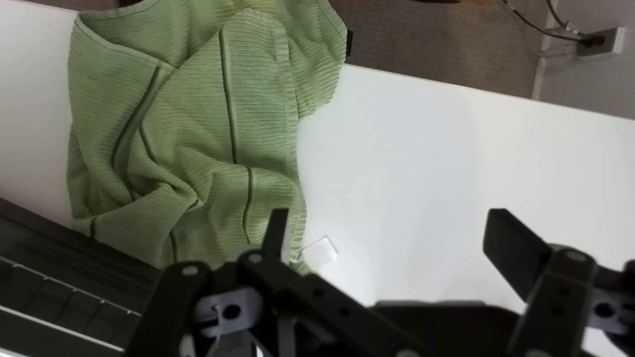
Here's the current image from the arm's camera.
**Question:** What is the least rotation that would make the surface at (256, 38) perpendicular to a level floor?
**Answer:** around 74°

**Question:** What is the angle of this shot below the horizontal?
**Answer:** around 71°

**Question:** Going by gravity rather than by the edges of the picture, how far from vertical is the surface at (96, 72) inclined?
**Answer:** around 64°

